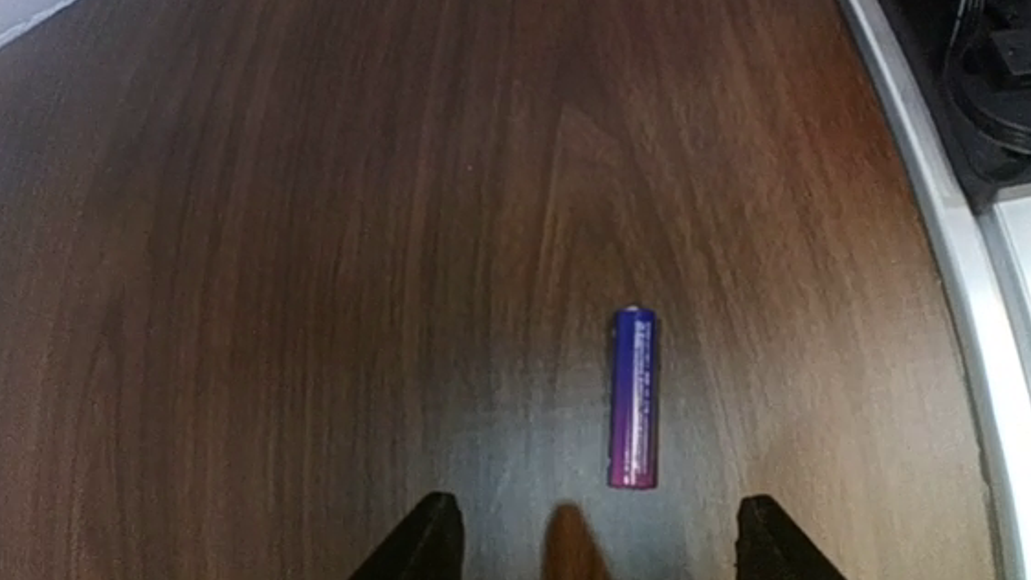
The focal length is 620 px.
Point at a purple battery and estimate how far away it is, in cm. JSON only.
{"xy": [635, 325], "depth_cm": 14.6}
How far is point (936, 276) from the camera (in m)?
0.146
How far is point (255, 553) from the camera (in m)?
0.139
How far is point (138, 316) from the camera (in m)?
0.183
